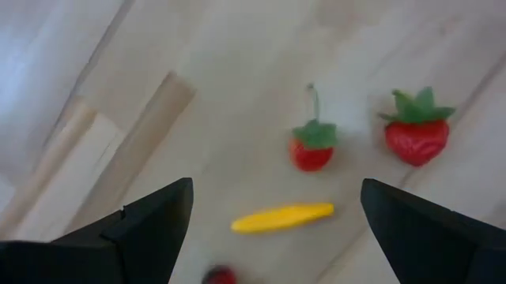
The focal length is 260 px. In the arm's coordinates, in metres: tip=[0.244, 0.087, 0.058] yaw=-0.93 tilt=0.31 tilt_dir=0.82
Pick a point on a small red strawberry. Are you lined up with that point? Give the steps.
Small red strawberry: pixel (417, 129)
Where the gripper would land: (276, 170)
Error right in the image ~ 0.076 m
Error up in the image ~ 0.026 m
Image right, in the arm's axes = (cos(yaw), sin(yaw)) = (cos(-0.93), sin(-0.93)) = (0.598, -0.802)
Image up, in the arm's axes = (-sin(yaw), cos(yaw)) = (0.802, 0.598)
Move = error right * image right + error up * image up = 0.076 * (0.598, -0.802) + 0.026 * (0.802, 0.598) = (0.066, -0.045) m
New position = tip + move = (0.244, 0.087) + (0.066, -0.045) = (0.310, 0.042) m
Length of the move = sqrt(0.066**2 + (-0.045)**2) = 0.080 m
Lined up (within 0.02 m)? 0.080 >= 0.02, so no
